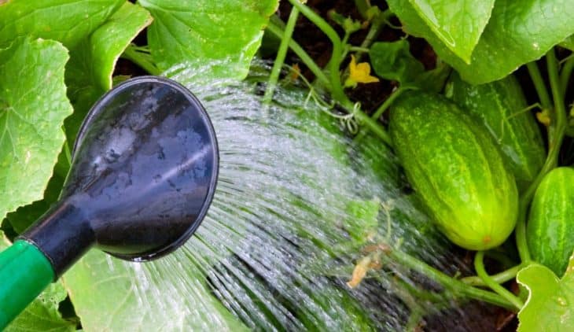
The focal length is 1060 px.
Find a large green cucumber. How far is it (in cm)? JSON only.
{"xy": [455, 170], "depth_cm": 79.1}
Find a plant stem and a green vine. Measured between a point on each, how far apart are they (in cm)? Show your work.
Plant stem: at (550, 157), depth ≈ 84.2 cm
Green vine: at (281, 55), depth ≈ 81.3 cm
Difference in the image plane ≈ 22.9 cm
Depth difference = 84.2 − 81.3 = 2.9 cm
Straight-line distance = √(difference in the image plane² + depth difference²) = √(22.9² + 2.9²) = 23.1 cm
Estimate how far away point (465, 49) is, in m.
0.70
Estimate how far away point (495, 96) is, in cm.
83.8
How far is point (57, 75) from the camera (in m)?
0.70
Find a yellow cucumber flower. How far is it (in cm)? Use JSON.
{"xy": [359, 74], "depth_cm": 84.6}
